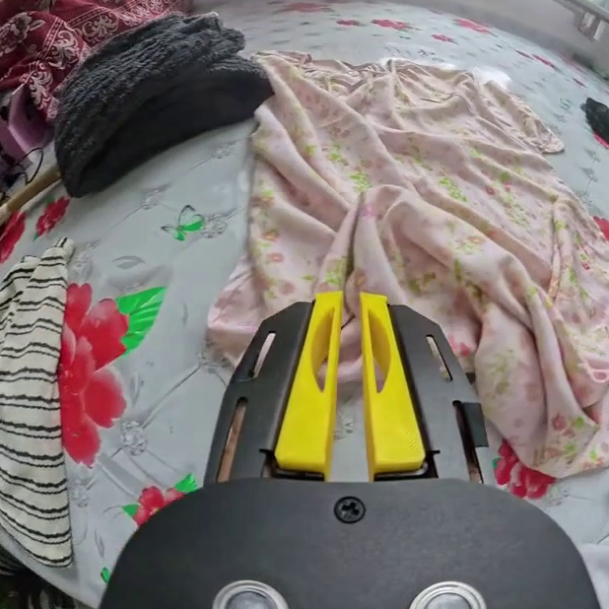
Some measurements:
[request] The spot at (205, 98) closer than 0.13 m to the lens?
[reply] no
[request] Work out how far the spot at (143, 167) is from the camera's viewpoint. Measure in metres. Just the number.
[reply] 0.328
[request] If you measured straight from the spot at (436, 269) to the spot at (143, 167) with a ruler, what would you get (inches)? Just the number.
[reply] 15.4
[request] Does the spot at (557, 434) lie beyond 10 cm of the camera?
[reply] yes
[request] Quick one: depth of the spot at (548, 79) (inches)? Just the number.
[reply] 18.3
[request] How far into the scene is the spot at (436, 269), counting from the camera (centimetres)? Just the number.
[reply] 21.4
